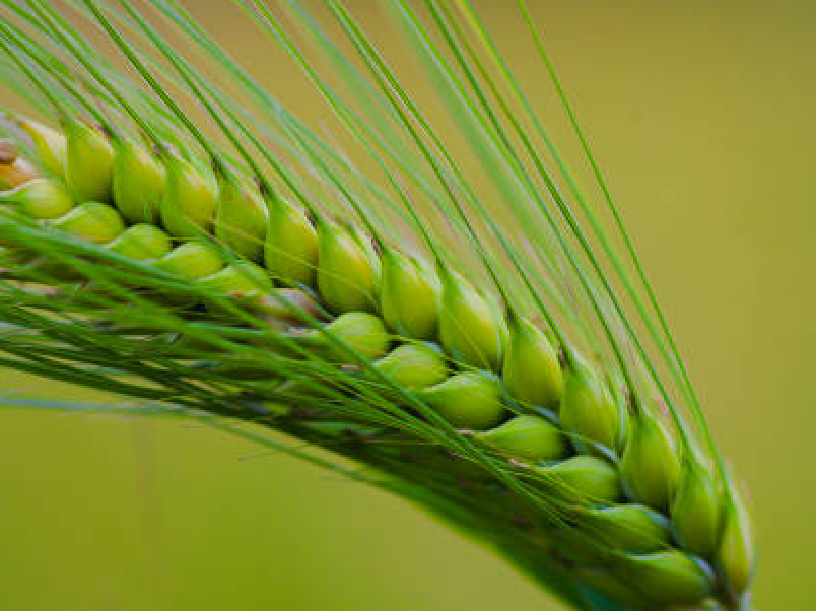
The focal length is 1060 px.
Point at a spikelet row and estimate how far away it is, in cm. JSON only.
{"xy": [419, 352], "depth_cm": 7.9}
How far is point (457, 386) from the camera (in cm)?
8.0
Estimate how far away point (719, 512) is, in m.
0.08
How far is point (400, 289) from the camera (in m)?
0.08
